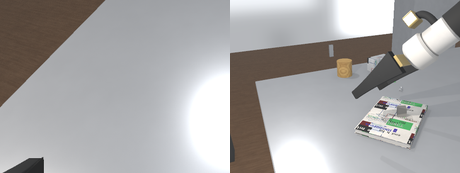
In this image, the depth of the spot at pixel (80, 82) is roughly 0.342 m.
In terms of distance to the camera, between the spot at pixel (107, 72) and the spot at pixel (92, 14) the larger belongs to the spot at pixel (92, 14).
Straight-line distance, the spot at pixel (80, 82) to the spot at pixel (100, 80): 0.025 m.
